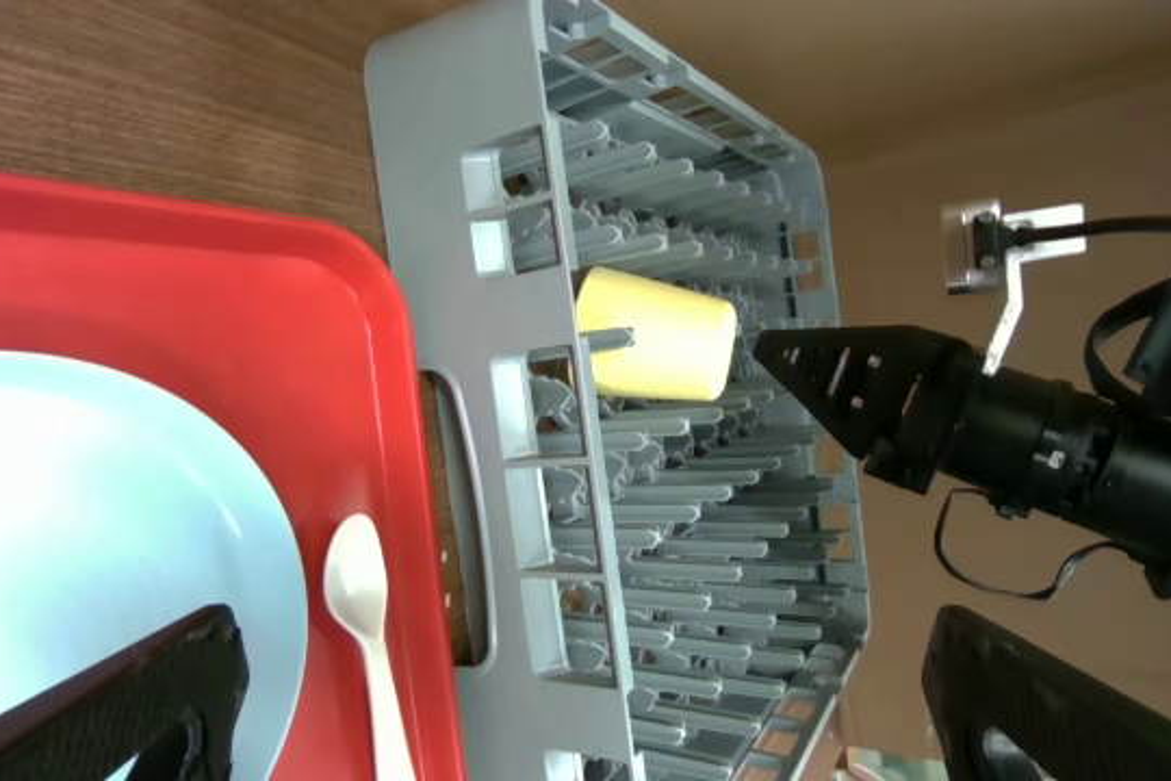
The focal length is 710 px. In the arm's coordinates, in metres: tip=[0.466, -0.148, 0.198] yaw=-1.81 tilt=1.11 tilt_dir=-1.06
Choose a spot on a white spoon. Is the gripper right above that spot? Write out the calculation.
White spoon: at (356, 573)
Where the gripper would land: (23, 577)
Offset right in the picture ~ 0.119 m
Offset up in the picture ~ -0.003 m
Picture right, in the arm's axes = (cos(yaw), sin(yaw)) = (cos(-1.81), sin(-1.81)) = (-0.237, -0.972)
Picture up, in the arm's axes = (-sin(yaw), cos(yaw)) = (0.972, -0.237)
Move = offset right * picture right + offset up * picture up = 0.119 * (-0.237, -0.972) + (-0.003) * (0.972, -0.237) = (-0.031, -0.115) m
New position = tip + move = (0.466, -0.148) + (-0.031, -0.115) = (0.435, -0.263) m
Distance to move = sqrt((-0.031)**2 + (-0.115)**2) = 0.119 m
Lined up (within 0.02 m)? 0.119 >= 0.02, so no
